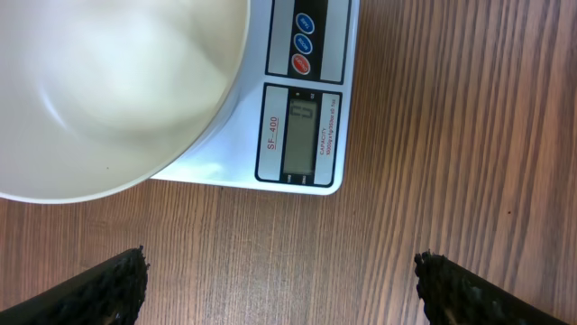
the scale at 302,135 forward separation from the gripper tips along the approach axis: 12.1 centimetres
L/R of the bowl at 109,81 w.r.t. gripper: Left
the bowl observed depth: 18.4 centimetres
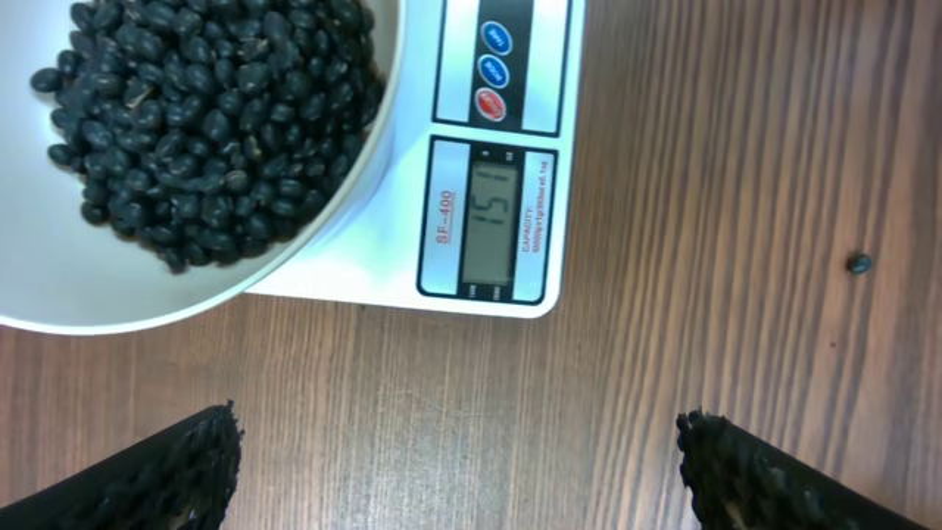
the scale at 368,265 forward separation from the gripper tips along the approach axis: 11.0 centimetres
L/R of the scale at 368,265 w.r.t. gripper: Left
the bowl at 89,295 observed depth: 14.5 centimetres
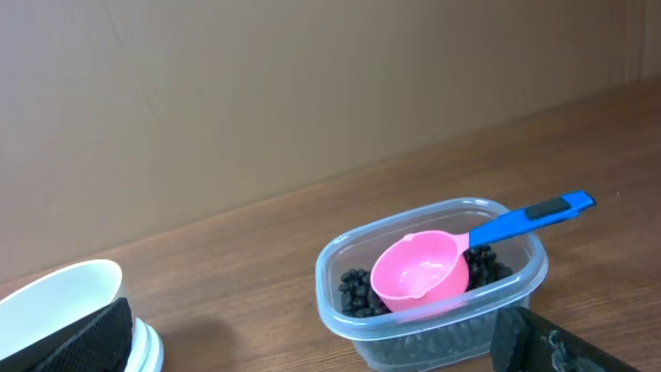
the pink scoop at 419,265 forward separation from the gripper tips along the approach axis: 18.4 centimetres
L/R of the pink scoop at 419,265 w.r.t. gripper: Right
